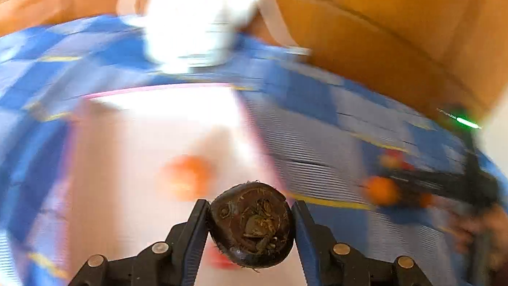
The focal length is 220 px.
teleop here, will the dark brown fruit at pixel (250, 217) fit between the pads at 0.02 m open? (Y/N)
N
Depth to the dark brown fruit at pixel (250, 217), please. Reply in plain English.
The dark brown fruit at pixel (250, 217) appears at a camera distance of 0.102 m.
